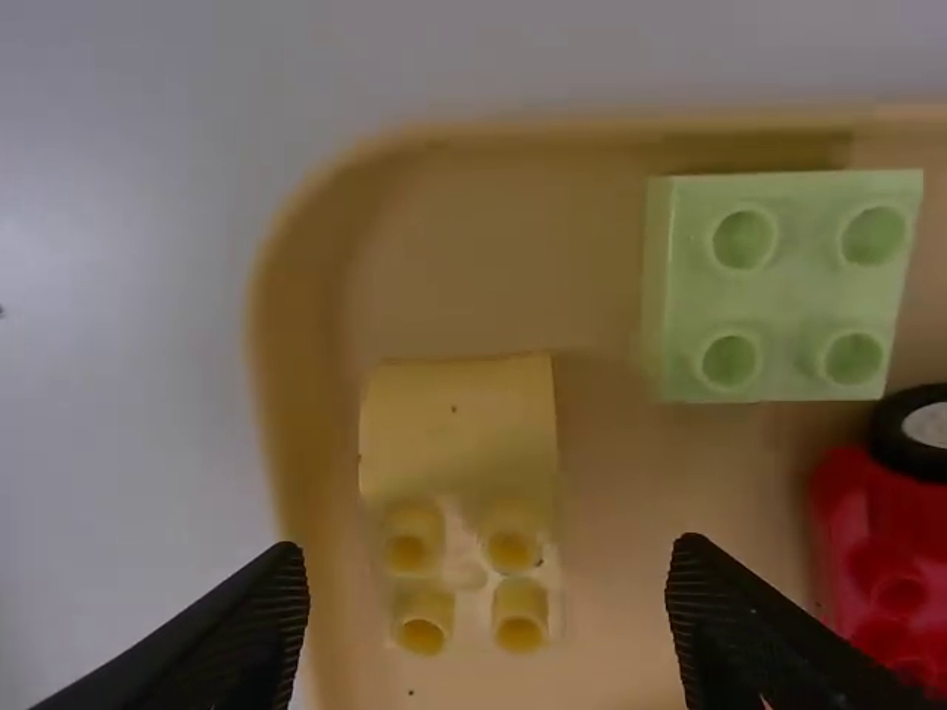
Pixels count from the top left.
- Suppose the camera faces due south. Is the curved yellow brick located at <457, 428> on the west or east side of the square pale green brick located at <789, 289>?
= east
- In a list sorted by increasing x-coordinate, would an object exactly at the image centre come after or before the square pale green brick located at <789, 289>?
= before
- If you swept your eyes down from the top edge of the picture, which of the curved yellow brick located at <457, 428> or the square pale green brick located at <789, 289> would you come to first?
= the square pale green brick
